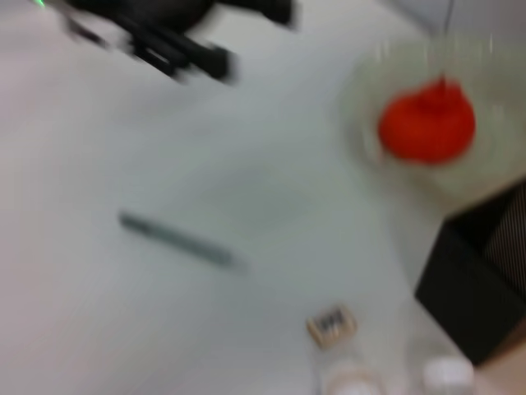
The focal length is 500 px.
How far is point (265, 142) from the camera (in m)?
0.533
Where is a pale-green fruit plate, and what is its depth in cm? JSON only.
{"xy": [497, 160], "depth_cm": 48.6}
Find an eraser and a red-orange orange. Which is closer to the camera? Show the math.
Eraser: pixel (332, 325), depth ≈ 38.1 cm
Red-orange orange: pixel (427, 123), depth ≈ 45.5 cm
Depths: 38.1 < 45.5
Closer: eraser
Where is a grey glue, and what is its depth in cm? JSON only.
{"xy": [177, 241], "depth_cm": 45.3}
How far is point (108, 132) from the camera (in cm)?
56.1
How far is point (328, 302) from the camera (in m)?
0.404
